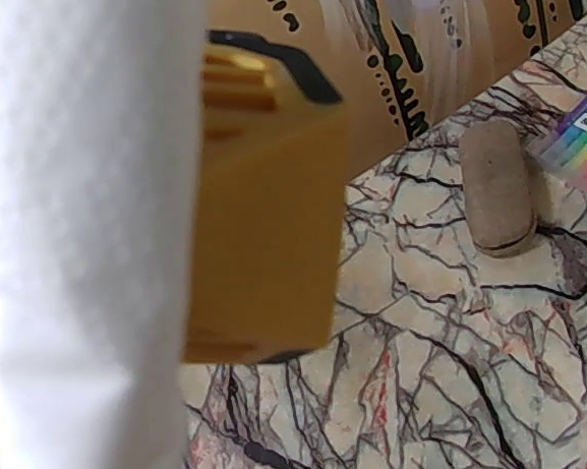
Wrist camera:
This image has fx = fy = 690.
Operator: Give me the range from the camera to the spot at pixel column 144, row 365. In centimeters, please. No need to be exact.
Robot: It's roughly 5 centimeters from the lens.
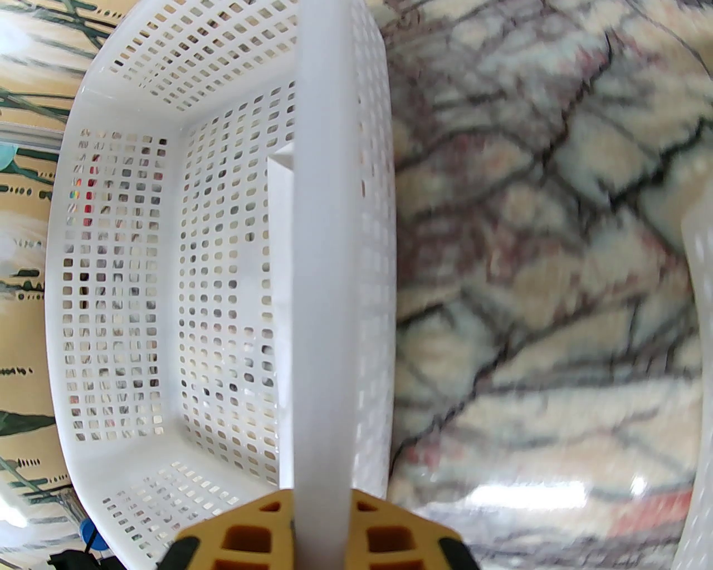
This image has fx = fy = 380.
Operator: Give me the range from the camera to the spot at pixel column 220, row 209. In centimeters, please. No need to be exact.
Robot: It's roughly 25 centimeters from the lens.
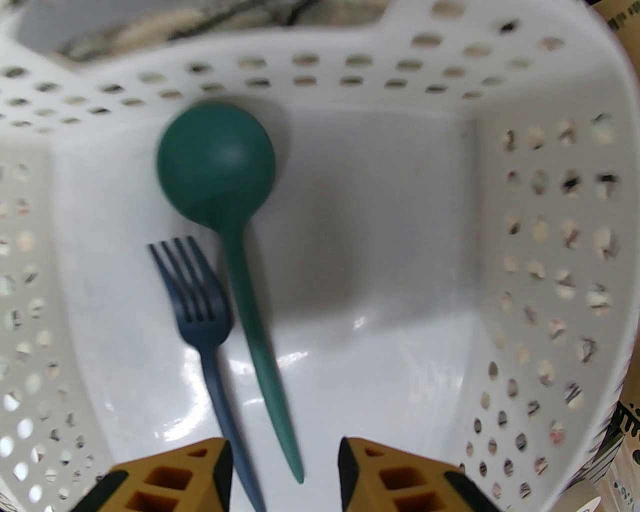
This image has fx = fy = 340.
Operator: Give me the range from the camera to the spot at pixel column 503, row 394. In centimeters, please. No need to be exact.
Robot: It's roughly 10 centimeters from the lens.
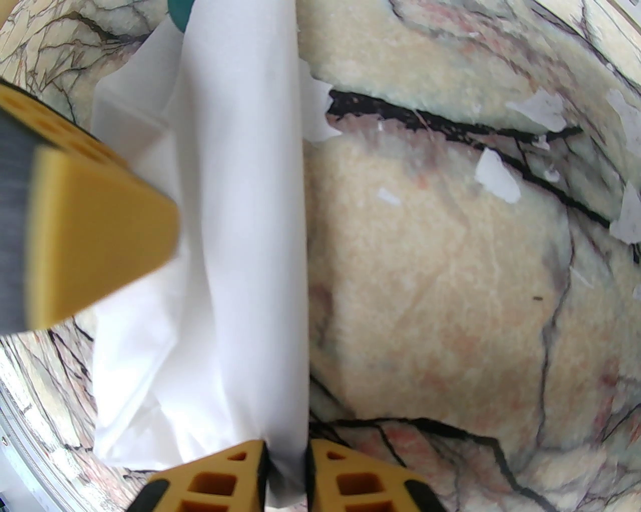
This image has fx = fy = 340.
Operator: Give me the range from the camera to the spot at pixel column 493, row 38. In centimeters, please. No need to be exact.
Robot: It's roughly 7 centimeters from the lens.
